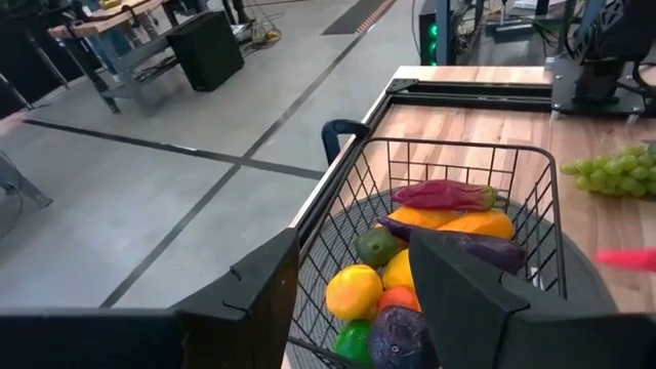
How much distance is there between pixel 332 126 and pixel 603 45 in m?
0.449

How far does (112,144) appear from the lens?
2839mm

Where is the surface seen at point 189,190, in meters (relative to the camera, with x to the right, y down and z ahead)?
(-0.902, 0.018, 2.117)

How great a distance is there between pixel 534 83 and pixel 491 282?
0.736 meters

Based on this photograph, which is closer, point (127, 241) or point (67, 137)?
point (127, 241)

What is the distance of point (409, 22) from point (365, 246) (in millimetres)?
3701

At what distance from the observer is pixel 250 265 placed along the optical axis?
7.7 centimetres

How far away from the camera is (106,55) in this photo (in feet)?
9.676

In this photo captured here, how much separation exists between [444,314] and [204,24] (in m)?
3.548

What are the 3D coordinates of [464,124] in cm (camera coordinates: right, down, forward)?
(25.8, -12.0, 63.4)

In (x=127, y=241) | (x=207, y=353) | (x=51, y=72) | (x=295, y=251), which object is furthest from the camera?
(x=51, y=72)

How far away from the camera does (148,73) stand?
130.97 inches

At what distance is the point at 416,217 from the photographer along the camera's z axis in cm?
41.8

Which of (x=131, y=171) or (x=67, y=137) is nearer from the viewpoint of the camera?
(x=131, y=171)

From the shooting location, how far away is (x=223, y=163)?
2.266 meters

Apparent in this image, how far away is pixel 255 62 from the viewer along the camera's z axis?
11.693 ft

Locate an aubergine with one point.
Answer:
(467, 247)

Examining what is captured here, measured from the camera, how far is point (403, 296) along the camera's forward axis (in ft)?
1.091
